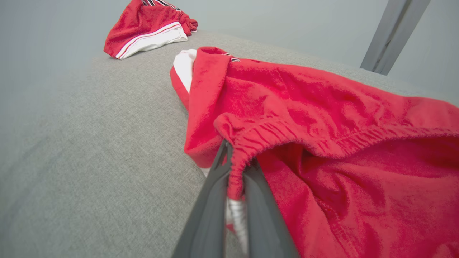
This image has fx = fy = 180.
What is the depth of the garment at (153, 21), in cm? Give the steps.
Real span ≈ 18.3 cm
Endpoints: (107, 35), (184, 12)
Span in the image = √((184 − 107)² + (35 − 12)²) = 80 px
Depth = focal length × real span / span in the image = 180 × 18.3 / 80 = 41.2 cm
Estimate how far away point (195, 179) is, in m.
0.152
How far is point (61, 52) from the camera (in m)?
0.712
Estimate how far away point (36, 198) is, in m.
0.165
